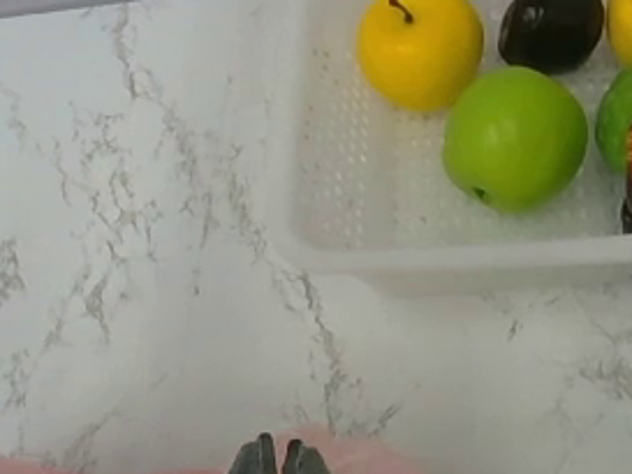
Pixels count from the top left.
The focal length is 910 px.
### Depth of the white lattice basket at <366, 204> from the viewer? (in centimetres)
About 56.5 cm.

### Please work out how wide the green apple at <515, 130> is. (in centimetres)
Maybe 7.7 cm.

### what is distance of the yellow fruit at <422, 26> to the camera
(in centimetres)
It's roughly 54.5 cm from the lens.

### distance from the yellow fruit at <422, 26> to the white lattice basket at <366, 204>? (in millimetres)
approx 112 mm

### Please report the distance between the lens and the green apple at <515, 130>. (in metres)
Somewhere near 0.489 m.

